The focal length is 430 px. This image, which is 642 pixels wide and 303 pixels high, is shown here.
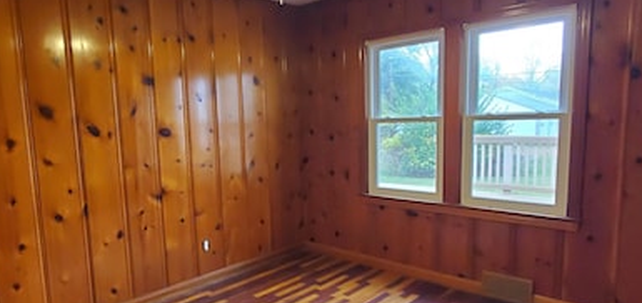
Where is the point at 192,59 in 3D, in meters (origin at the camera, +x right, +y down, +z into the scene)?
(-1.04, -0.73, 3.35)

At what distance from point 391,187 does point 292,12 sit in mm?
1888

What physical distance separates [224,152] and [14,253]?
1.74m

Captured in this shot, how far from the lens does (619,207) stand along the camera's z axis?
2.81m

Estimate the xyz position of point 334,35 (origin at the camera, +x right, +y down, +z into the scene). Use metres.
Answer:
(0.09, -1.04, 3.99)

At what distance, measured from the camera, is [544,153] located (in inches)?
121

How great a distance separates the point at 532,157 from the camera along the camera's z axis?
10.3 feet

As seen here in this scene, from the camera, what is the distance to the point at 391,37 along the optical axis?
3649mm

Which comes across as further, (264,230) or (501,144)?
(264,230)

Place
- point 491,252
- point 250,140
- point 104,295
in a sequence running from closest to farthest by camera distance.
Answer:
point 104,295 → point 491,252 → point 250,140

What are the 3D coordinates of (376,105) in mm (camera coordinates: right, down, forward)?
(452, -392, 3865)

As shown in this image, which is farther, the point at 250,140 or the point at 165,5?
the point at 250,140

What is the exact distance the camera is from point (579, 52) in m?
2.86

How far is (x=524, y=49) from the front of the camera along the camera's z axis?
3.10 metres

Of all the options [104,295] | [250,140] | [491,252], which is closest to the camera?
[104,295]

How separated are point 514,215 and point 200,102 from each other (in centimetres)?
248

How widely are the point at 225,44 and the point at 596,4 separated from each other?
8.34 feet

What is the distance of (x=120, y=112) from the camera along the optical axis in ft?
9.44

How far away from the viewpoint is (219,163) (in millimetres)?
3601

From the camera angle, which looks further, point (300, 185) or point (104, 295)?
point (300, 185)

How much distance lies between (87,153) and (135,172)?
14.8 inches

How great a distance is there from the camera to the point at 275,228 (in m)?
4.13

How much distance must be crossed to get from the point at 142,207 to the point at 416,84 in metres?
2.38
